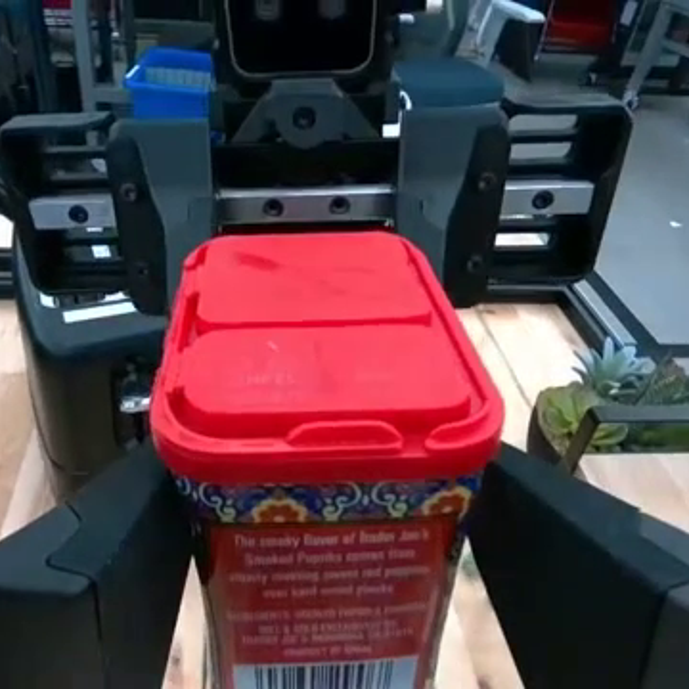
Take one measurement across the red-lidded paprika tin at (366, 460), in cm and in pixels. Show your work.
Real size ≈ 4.0 cm
Edge pixels: (165, 460), (488, 460)
Size in pixels = 488 − 165 = 323 px
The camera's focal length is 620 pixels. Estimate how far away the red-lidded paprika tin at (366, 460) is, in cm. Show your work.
Distance from the camera = focal length × real size / size in pixels = 620 × 4.0 / 323 = 7.7 cm
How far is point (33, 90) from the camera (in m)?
2.668
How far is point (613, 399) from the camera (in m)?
0.462
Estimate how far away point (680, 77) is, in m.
3.804
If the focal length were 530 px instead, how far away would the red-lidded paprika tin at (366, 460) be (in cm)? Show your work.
Distance from the camera = focal length × real size / size in pixels = 530 × 4.0 / 323 = 6.6 cm
